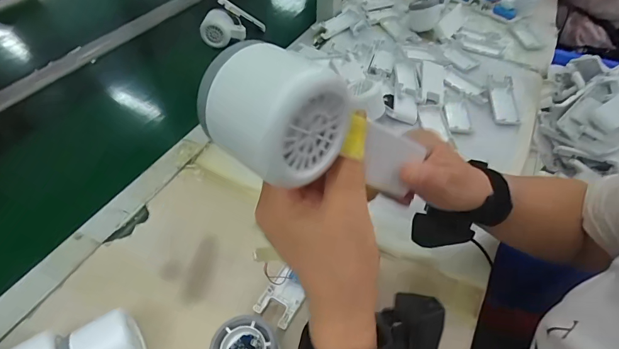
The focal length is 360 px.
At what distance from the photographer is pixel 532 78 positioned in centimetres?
63.7

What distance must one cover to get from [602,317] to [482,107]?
14.59 inches

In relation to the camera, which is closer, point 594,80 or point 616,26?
point 594,80

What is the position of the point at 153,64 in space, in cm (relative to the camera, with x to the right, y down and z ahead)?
(-45.0, -31.6, 103.5)

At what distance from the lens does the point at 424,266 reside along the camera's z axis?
1.346ft

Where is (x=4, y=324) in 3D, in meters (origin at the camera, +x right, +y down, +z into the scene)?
(-0.302, 0.149, 0.357)

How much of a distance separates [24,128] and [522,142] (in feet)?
4.276

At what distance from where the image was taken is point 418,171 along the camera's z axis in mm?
256

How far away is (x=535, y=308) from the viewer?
2.016ft

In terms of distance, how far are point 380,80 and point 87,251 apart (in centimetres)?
47.6

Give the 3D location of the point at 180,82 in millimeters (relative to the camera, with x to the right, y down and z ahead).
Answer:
(-380, -270, 1061)

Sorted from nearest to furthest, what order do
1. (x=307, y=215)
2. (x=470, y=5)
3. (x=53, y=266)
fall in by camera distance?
(x=307, y=215)
(x=53, y=266)
(x=470, y=5)

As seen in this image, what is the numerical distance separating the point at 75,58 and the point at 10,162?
403mm

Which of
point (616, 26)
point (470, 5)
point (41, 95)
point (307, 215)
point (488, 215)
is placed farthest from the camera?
point (41, 95)

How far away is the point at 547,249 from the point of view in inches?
14.69

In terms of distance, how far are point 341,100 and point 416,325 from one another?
15.8 centimetres

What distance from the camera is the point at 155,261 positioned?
409 millimetres

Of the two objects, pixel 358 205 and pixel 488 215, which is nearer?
pixel 358 205

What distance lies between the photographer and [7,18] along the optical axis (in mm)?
941

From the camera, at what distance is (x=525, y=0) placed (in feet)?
2.333

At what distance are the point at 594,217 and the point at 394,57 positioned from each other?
0.390 meters

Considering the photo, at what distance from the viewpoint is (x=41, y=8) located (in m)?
0.950

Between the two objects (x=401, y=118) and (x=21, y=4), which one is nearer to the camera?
(x=401, y=118)
